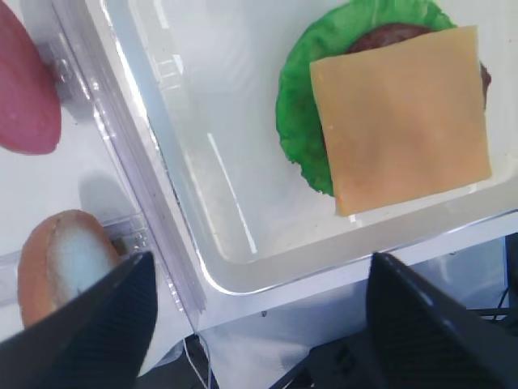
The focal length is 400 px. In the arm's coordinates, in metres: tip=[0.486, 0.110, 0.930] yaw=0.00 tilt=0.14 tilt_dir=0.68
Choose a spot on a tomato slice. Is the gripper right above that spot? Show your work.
Tomato slice: at (24, 90)
Going straight down, the gripper lands at: (234, 156)
Gap right in the image ≈ -0.096 m
Gap up in the image ≈ 0.049 m
Image right, in the arm's axes = (cos(yaw), sin(yaw)) = (cos(0.00), sin(0.00)) = (1.000, 0.000)
Image up, in the arm's axes = (-sin(yaw), cos(yaw)) = (0.000, 1.000)
Move = gap right * image right + gap up * image up = -0.096 * (1.000, 0.000) + 0.049 * (0.000, 1.000) = (-0.096, 0.049) m
New position = tip + move = (0.486, 0.110) + (-0.096, 0.049) = (0.390, 0.159) m
Length of the move = sqrt((-0.096)^2 + 0.049^2) = 0.108 m
Lined up (within 0.02 m)? 0.108 >= 0.02, so no
